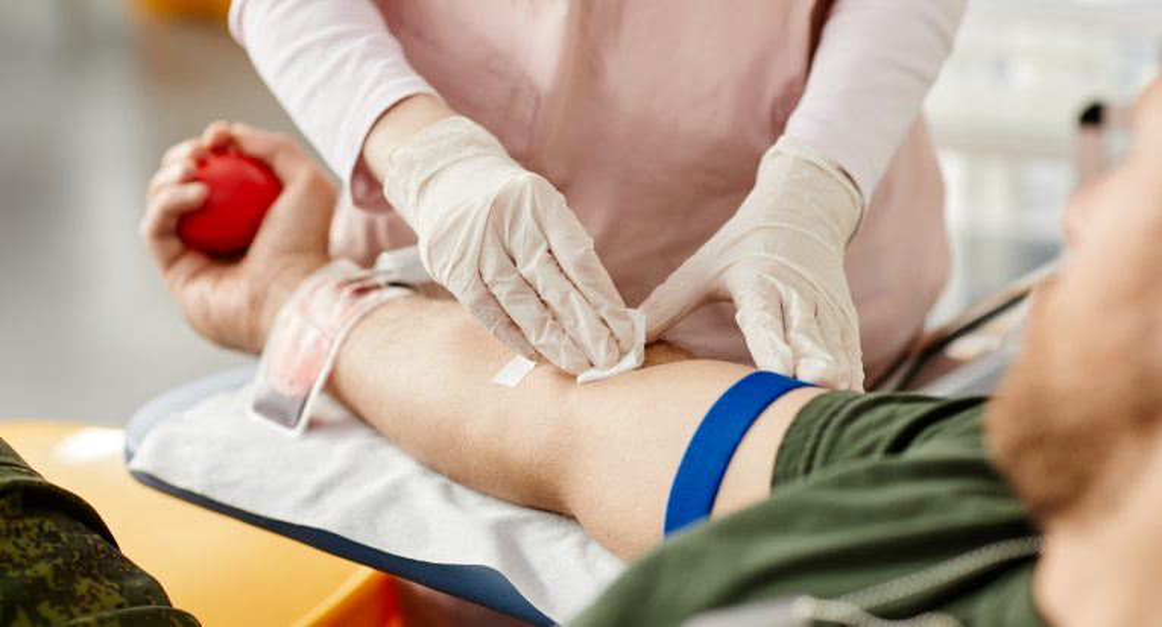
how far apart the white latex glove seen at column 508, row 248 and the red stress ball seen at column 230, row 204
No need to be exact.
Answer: Straight line: 308 millimeters.
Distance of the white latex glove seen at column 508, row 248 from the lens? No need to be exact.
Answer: That's 1096 millimeters.
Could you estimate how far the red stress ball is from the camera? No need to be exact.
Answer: Maybe 1334 millimeters.
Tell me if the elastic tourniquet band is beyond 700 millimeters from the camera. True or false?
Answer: true
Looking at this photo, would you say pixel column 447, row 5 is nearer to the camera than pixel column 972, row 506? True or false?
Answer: false
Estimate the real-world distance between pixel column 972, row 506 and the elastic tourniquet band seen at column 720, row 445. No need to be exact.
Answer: Estimated: 152 millimeters.
